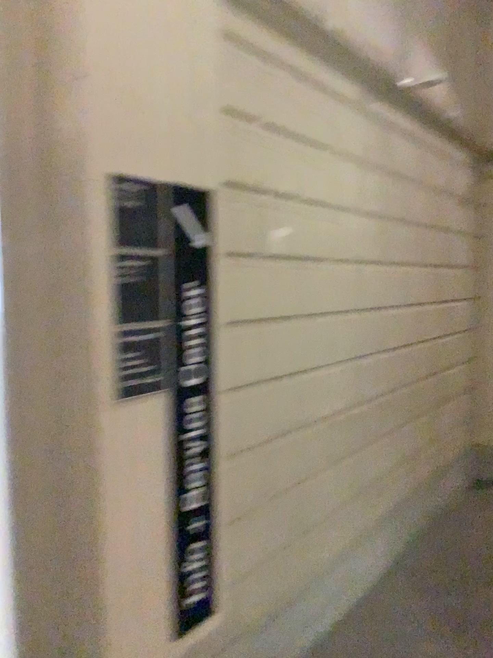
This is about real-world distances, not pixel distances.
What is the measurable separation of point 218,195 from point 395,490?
8.64 ft

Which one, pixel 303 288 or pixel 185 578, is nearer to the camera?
pixel 185 578

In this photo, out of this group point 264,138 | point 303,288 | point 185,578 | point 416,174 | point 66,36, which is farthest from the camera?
point 416,174

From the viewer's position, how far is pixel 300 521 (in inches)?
108

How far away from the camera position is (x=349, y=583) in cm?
319

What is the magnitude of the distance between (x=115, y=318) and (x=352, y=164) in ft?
6.26

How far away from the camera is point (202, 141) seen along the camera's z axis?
1812 millimetres

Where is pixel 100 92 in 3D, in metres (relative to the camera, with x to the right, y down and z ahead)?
(-0.40, -0.64, 1.49)

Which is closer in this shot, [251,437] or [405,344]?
[251,437]

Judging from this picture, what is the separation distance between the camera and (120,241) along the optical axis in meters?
1.56

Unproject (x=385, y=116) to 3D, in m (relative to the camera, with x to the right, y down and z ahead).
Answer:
(0.82, -1.25, 3.25)

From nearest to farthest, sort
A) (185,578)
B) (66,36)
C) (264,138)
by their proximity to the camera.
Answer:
(66,36) < (185,578) < (264,138)

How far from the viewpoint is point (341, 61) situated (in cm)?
279

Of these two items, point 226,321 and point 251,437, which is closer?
point 226,321

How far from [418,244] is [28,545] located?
3.08 meters

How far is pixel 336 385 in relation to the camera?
2947 millimetres

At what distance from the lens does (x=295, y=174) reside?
255 cm

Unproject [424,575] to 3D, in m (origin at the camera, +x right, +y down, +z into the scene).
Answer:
(1.14, 1.61, 3.55)

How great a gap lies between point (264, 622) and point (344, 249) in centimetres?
188

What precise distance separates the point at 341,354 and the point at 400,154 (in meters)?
1.40

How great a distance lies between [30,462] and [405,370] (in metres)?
2.73

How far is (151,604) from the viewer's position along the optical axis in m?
1.73

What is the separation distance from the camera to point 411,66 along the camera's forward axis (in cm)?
332
